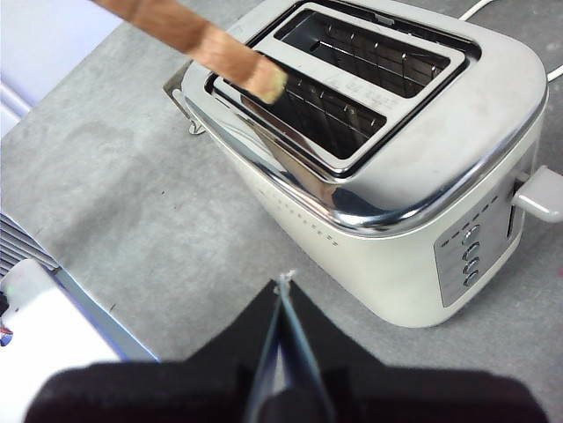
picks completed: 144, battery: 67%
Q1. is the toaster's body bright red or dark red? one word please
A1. cream

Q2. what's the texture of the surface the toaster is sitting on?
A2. mottled grey, like concrete

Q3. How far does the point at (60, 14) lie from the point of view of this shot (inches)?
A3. It's 47.3 inches away.

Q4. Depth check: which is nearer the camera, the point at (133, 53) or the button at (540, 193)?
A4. The button at (540, 193) is nearer.

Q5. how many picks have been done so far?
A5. 144 picks

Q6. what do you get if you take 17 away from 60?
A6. it's 43

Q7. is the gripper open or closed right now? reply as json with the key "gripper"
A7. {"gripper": "closed"}

